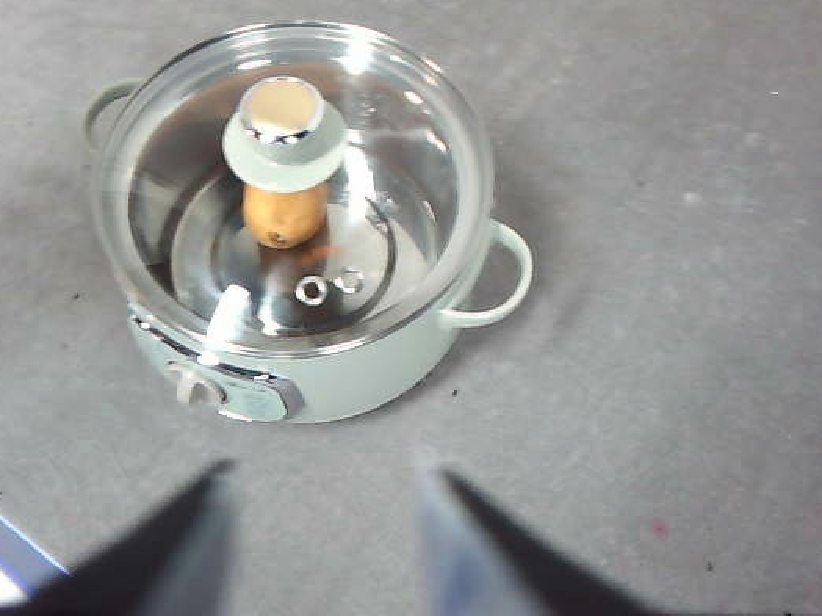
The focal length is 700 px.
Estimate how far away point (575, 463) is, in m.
0.49
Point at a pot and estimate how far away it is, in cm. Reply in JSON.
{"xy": [328, 378], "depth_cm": 40.8}
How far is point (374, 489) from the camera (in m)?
0.48
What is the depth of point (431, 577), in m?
0.46
